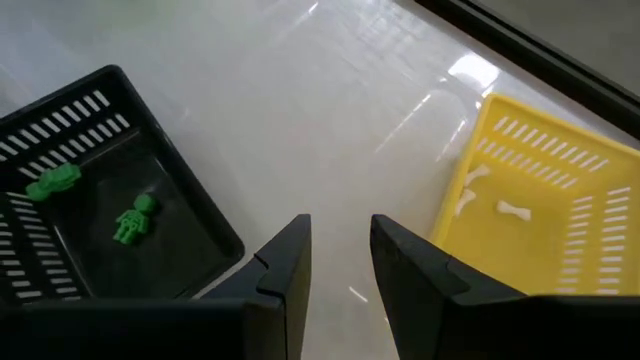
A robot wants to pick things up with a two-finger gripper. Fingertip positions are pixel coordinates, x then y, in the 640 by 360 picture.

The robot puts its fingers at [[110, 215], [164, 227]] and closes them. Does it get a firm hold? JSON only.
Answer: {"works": true}

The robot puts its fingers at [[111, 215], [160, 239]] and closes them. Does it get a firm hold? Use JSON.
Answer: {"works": true}

